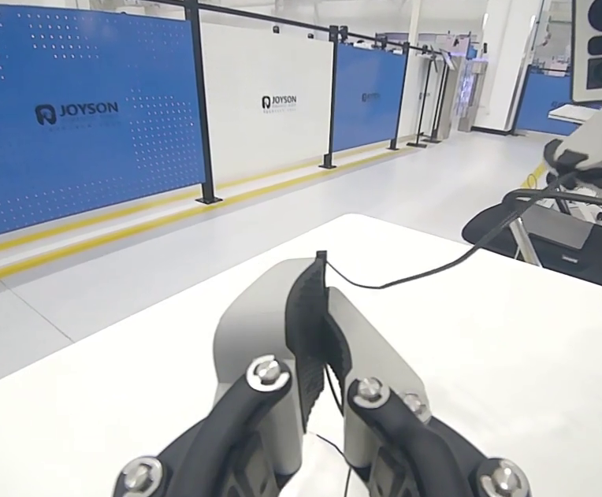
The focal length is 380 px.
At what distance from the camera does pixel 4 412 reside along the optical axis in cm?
31.0

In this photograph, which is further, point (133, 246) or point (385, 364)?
point (133, 246)

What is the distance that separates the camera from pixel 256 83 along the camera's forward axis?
2.735 m

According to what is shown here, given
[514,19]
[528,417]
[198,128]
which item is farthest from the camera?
[514,19]

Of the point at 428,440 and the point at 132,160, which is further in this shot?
the point at 132,160

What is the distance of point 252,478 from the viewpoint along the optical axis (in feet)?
0.260

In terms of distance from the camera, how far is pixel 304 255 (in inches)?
23.40

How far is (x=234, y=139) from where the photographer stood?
2.723 meters

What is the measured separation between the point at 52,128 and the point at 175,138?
0.658 metres

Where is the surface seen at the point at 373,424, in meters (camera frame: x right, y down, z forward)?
(0.016, 0.038, 0.077)

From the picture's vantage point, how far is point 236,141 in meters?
2.743

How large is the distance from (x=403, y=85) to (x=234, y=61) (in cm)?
232.4

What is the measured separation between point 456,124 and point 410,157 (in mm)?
1241

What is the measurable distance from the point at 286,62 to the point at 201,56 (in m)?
0.816

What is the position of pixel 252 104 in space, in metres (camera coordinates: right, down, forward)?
(-0.338, -1.010, 2.760)

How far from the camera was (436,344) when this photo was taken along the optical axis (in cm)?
41.0

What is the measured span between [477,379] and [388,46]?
434.6 centimetres

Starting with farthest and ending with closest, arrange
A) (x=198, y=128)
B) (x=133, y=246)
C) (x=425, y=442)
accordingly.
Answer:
(x=198, y=128) → (x=133, y=246) → (x=425, y=442)

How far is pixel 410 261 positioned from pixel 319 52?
3010 mm

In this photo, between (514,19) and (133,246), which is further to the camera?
(514,19)

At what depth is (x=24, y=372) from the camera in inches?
13.84

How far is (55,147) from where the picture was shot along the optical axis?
5.904 feet

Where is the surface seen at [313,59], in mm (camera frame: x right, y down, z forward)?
(97, -1494, 3117)
